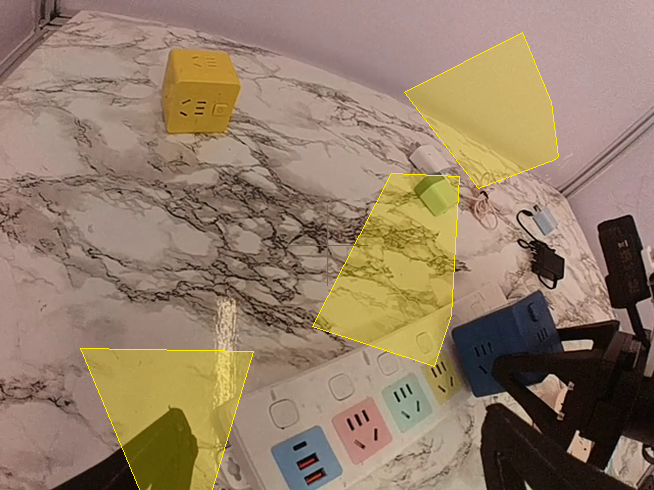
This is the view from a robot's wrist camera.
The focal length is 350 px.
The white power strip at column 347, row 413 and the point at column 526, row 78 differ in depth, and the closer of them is the white power strip at column 347, row 413.
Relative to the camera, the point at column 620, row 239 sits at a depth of 149 mm.
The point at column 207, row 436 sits 178 mm from the camera.
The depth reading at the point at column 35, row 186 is 194 mm.
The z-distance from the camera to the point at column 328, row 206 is 325 mm.
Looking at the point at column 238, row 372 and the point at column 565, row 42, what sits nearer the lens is the point at column 238, row 372.
